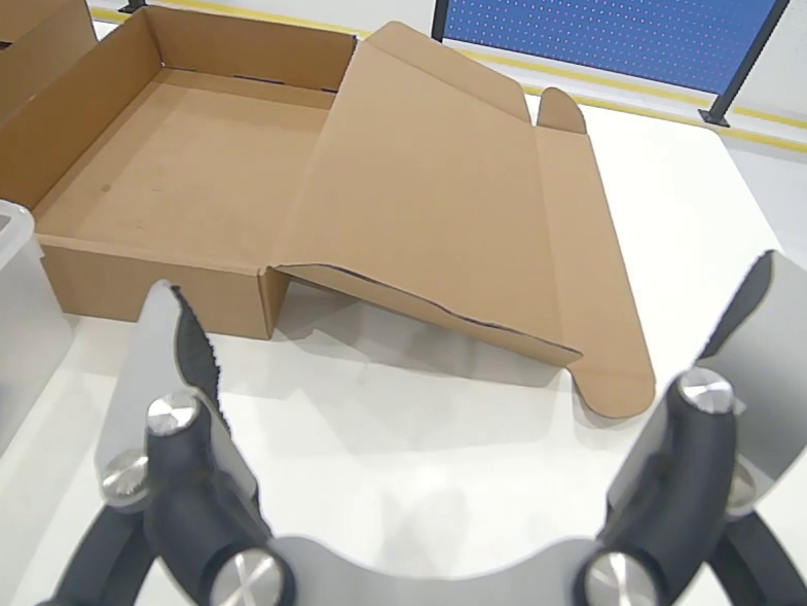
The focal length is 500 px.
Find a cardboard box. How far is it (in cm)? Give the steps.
Position in the image: (195, 153)
Edge pixels: (5, 123), (616, 241)
Span in the image = sqrt((616 - 5)**2 + (241 - 123)**2) = 622 px
Real span ~ 47.7 cm
Distance from the camera = focal length * real span / span in the image = 500 * 47.7 / 622 = 38.3 cm
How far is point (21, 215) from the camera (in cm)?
23.2
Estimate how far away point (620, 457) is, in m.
0.296
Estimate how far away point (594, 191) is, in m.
0.471
